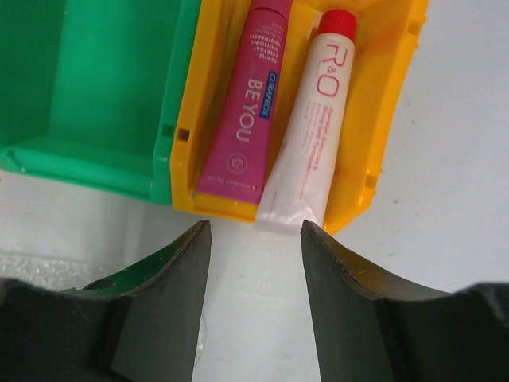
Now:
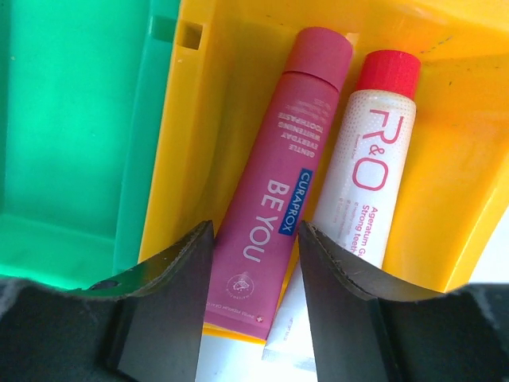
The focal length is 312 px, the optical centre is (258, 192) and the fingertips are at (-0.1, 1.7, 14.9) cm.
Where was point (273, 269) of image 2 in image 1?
[259, 147]
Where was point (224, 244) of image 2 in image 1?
[222, 129]
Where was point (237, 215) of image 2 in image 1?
[229, 106]
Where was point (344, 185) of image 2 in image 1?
[311, 93]
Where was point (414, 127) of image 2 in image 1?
[354, 57]
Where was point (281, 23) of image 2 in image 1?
out of view
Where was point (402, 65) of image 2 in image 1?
[345, 19]
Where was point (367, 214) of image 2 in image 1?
[327, 112]
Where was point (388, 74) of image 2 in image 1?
[337, 24]
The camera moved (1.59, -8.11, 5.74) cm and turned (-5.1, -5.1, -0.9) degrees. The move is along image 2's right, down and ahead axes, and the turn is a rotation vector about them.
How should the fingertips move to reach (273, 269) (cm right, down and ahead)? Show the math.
In image 1: (259, 147)
Lens distortion: small
Without the rotation = (259, 147) rotated by (5.1, 5.1, 0.9) degrees = (288, 118)
Disparity in y = 118 - 269 = -151 px
Pixels from centre = 118 - 192 = -74 px
Depth = (focal length · move down - pixels from centre · move ahead) / disparity = (312 · (-8.11) - (-74) · 5.74) / (-151) = (-2530.32 - (-424.76)) / (-151) = -2105.56 / (-151) = 13.9 cm
Right of the camera = (x - centre x) · depth / focal length = (273 - 258) · 13.9 / 312 = 0.7 cm
Down from the camera = (y - centre y) · depth / focal length = (269 - 192) · 13.9 / 312 = 3.4 cm
From the fingertips = (right, down, depth) - fingertips = (0.7, 3.4, 13.9) - (-0.1, 1.7, 14.9) = (0.8, 1.7, -1.0) cm
If I closed now, would that point be between the fingertips? yes
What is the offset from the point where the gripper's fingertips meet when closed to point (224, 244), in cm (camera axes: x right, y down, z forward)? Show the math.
In image 1: (222, 129)
Lens distortion: small
Without the rotation = (222, 129) rotated by (5.1, 5.1, 0.9) degrees = (251, 100)
Disparity in y = 100 - 244 = -144 px
Pixels from centre = 100 - 192 = -92 px
Depth = (focal length · move down - pixels from centre · move ahead) / disparity = (312 · (-8.11) - (-92) · 5.74) / (-144) = (-2530.32 - (-528.08)) / (-144) = -2002.24 / (-144) = 13.9 cm
Right of the camera = (x - centre x) · depth / focal length = (224 - 258) · 13.9 / 312 = -1.5 cm
Down from the camera = (y - centre y) · depth / focal length = (244 - 192) · 13.9 / 312 = 2.3 cm
From the fingertips = (right, down, depth) - fingertips = (-1.5, 2.3, 13.9) - (-0.1, 1.7, 14.9) = (-1.4, 0.6, -1.0) cm
If I closed now, would that point be between the fingertips? yes
